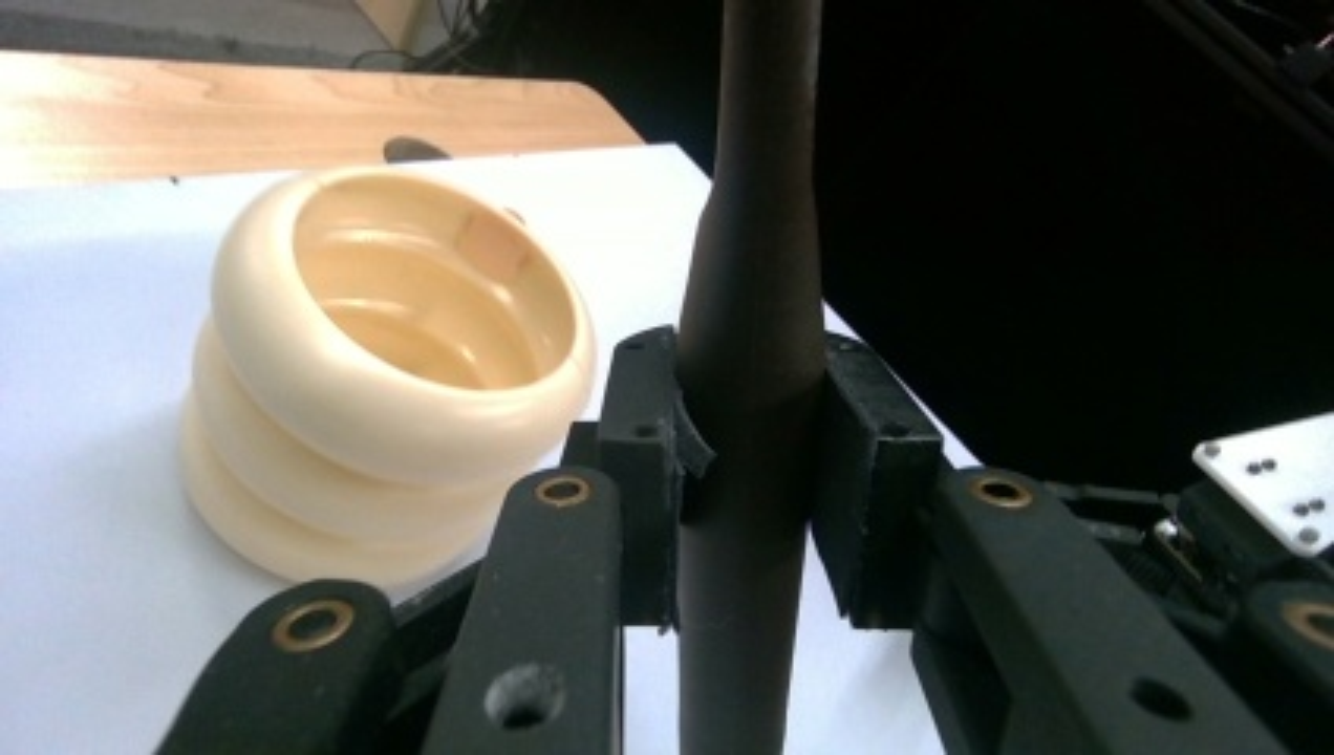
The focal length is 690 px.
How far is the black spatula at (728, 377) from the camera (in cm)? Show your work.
Physical span ≈ 1.9 cm
Opposite edges: (678, 377), (822, 377)
Span in pixels = 822 - 678 = 144 px
Distance = focal length * physical span / span in pixels = 690 * 1.9 / 144 = 9.1 cm
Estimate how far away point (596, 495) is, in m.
0.07
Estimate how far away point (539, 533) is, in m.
0.07
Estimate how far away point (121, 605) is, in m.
0.18
